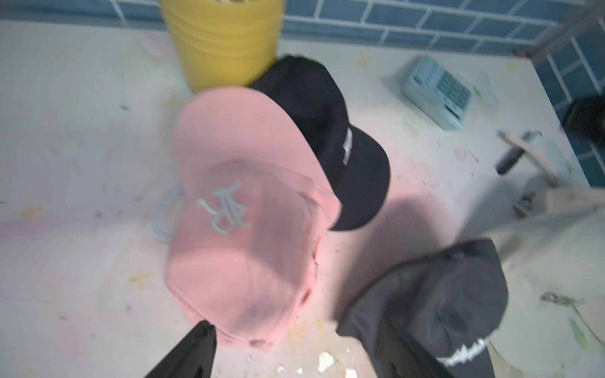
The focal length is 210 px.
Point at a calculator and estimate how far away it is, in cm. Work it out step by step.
Position in the image: (431, 88)
Edge pixels: (411, 70), (464, 117)
Apparent size = sqrt((464 - 411)^2 + (117 - 70)^2) = 71 px
Physical size ≈ 12.1 cm
Distance = focal length * physical size / apparent size = 210 * 12.1 / 71 = 35.8 cm
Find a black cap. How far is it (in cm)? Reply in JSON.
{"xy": [297, 82], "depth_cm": 23.6}
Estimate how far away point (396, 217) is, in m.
0.324
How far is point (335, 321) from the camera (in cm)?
26.9
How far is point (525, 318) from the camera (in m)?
0.309
